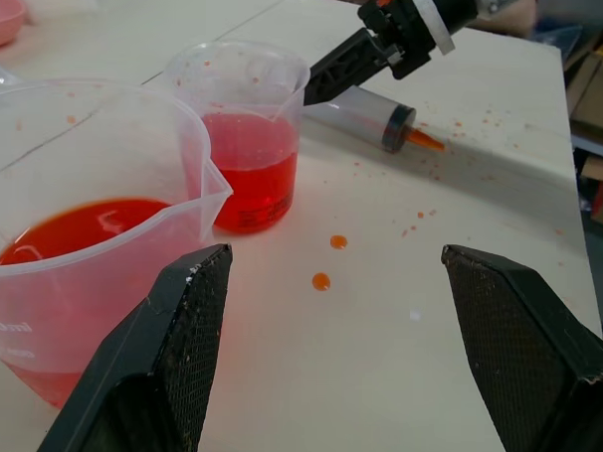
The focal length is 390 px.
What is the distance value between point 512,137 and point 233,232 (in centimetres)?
27.4

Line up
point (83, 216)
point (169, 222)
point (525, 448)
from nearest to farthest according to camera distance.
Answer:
point (525, 448) < point (169, 222) < point (83, 216)

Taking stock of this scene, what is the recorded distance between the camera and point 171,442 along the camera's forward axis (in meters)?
0.06

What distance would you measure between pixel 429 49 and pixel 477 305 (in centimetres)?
22.8

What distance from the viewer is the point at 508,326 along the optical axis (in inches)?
2.86

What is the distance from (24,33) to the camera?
1.371 feet

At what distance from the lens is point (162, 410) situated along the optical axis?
0.06 metres

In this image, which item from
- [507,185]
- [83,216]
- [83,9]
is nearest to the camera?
[83,216]

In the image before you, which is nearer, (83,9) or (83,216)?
(83,216)

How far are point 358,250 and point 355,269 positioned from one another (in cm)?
1.5

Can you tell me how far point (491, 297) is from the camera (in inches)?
3.14

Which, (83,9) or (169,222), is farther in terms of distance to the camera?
(83,9)

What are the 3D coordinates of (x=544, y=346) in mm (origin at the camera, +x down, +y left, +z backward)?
(19, -39, -63)

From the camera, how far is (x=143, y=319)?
6.5cm

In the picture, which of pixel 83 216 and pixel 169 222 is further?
pixel 83 216

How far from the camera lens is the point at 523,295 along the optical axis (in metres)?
0.07

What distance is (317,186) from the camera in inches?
10.94

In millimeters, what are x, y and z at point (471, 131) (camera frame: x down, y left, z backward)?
(-86, -154, -355)

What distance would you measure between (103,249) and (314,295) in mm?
138

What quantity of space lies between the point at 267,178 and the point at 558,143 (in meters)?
0.29

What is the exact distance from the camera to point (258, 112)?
193 millimetres

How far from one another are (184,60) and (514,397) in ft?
0.74

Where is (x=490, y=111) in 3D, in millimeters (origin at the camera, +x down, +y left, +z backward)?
(-114, -187, -387)
